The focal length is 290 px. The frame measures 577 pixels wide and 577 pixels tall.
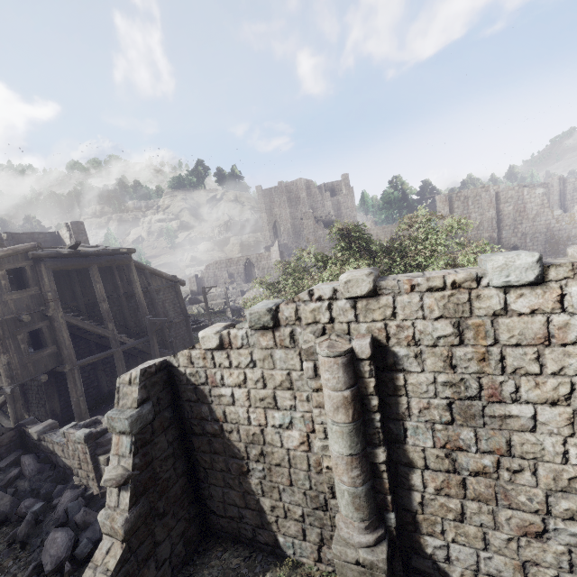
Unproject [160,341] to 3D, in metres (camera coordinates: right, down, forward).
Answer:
(-9.43, 3.87, 21.17)

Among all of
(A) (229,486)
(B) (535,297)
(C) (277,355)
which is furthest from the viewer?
(A) (229,486)

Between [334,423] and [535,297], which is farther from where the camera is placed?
[334,423]

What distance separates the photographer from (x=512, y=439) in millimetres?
4664

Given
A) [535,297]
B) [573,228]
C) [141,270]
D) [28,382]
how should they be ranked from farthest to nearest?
1. [573,228]
2. [141,270]
3. [28,382]
4. [535,297]

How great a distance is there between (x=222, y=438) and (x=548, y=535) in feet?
21.1

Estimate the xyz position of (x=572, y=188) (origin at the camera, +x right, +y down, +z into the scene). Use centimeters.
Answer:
(3913, -1375, 3981)

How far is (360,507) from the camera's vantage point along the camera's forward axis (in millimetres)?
5312

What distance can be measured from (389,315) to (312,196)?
60.7m

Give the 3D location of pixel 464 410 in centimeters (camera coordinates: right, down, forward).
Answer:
(298, 206, 488)

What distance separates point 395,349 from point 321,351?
52.1 inches

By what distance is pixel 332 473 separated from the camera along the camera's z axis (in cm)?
580

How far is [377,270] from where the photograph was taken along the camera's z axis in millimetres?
5418

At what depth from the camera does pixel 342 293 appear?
209 inches

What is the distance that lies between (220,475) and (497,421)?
649 cm

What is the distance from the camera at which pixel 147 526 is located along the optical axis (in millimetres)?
6555

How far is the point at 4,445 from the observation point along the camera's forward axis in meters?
11.4

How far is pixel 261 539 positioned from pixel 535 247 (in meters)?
43.2

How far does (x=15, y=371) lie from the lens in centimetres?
1223

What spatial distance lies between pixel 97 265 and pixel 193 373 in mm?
12146

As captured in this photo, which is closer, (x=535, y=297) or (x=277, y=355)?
(x=535, y=297)

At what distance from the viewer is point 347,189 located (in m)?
60.8

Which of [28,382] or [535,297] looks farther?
[28,382]
